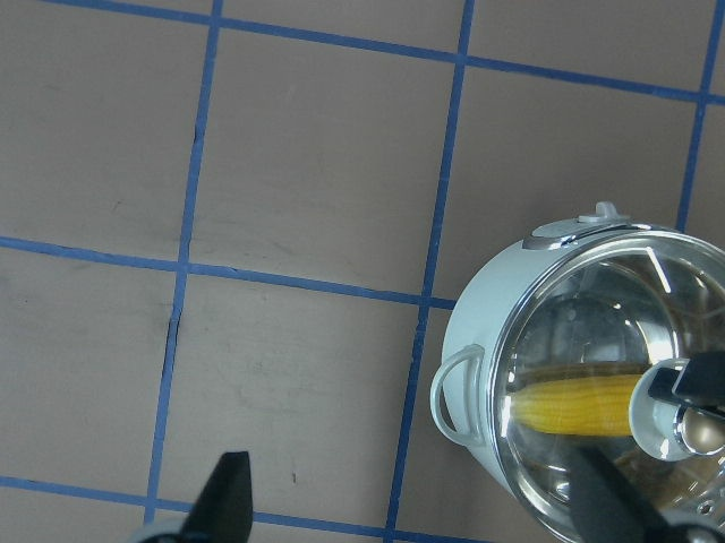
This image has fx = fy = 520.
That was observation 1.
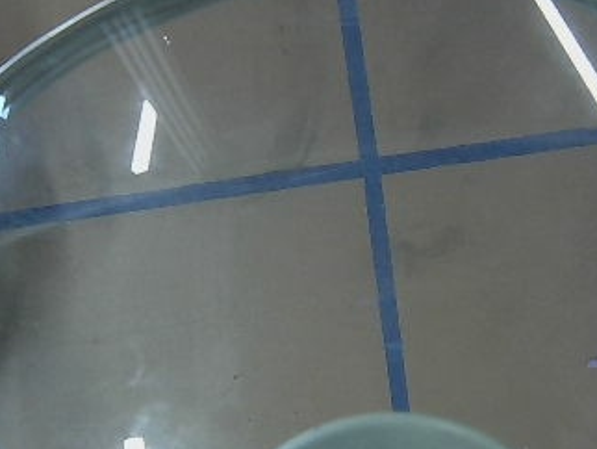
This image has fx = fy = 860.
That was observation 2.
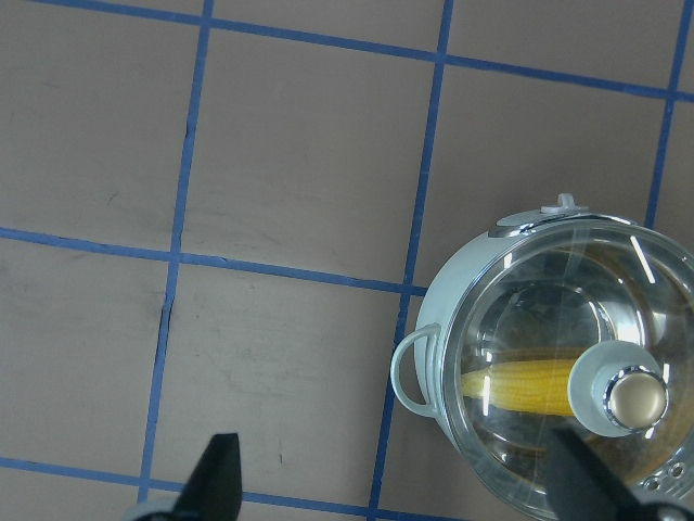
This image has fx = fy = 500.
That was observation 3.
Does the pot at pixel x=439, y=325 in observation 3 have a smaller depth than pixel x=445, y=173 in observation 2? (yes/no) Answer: Yes
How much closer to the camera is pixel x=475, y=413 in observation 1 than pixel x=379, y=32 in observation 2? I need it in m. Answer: 0.066 m
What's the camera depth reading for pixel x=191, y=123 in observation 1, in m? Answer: 0.508 m
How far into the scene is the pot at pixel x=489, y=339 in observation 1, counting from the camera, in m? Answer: 0.374 m
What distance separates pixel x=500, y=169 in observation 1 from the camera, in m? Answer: 0.515 m
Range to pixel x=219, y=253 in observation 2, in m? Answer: 0.478 m
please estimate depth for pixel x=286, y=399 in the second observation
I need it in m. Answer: 0.497 m
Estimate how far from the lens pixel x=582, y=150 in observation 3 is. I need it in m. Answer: 0.518 m
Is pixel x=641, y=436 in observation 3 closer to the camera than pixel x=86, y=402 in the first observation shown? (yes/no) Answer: Yes
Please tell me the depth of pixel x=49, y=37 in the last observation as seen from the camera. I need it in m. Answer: 0.503 m
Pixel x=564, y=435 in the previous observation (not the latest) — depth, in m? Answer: 0.494 m
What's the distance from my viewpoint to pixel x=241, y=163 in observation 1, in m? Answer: 0.510 m
